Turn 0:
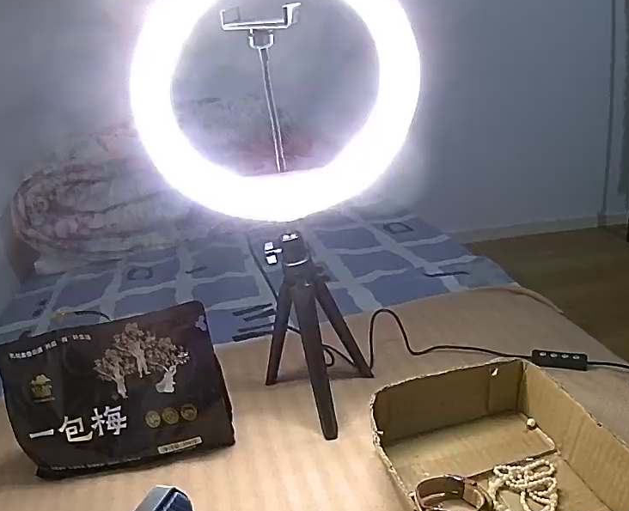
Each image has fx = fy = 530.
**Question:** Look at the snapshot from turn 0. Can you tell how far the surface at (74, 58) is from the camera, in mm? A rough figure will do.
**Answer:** ~1465 mm

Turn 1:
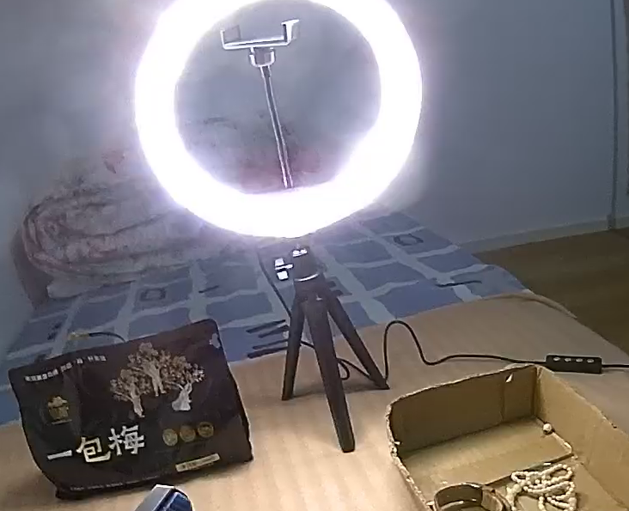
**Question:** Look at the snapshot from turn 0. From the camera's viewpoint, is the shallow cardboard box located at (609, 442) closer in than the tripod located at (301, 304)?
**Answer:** yes

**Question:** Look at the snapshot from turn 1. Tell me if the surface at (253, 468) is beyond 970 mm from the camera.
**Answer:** no

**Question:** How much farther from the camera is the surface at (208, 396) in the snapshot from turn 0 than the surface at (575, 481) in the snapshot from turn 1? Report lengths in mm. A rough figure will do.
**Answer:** 108 mm

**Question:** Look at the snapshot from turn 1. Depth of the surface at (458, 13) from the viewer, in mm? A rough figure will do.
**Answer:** ~1759 mm

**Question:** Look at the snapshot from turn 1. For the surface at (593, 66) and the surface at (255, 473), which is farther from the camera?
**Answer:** the surface at (593, 66)

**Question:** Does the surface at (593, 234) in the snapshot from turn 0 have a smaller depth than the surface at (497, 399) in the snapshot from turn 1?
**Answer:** no

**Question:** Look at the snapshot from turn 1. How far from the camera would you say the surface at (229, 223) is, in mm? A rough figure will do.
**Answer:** ~497 mm

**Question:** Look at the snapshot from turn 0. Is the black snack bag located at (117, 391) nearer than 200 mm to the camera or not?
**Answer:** no

